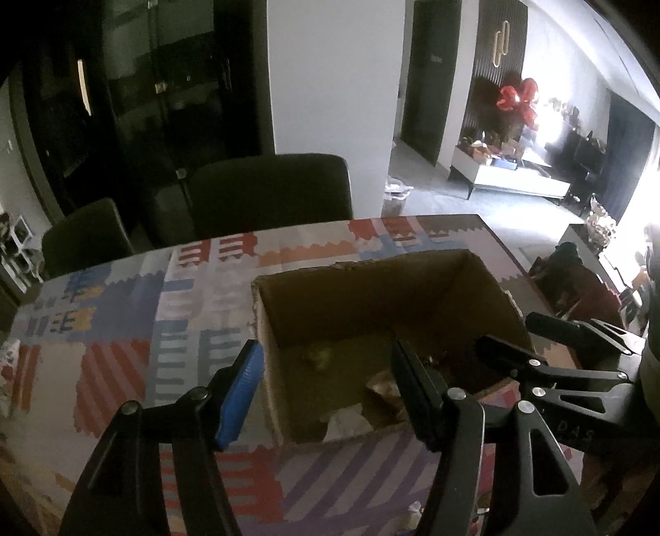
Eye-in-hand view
### Seen from the camera, which is farther off, the surface at (135, 172) or the surface at (492, 95)?
the surface at (492, 95)

### In this picture, how far from the camera is the surface at (382, 220)?
20.7 inches

### Tell me the distance from the viewpoint to the surface at (282, 374).
11.2 inches

### How much distance separates the camera from the surface at (298, 135)?
40.8 inches

### Estimate the camera's range to the surface at (271, 384).
7.0 inches

### I want to know how far the surface at (492, 95) is from the surface at (243, 181).
98.8 inches

### I want to know how far the surface at (243, 181) is from the camera.
19.9 inches

### Between the surface at (282, 374) and the surface at (271, 384), how far is it?
4.4 inches

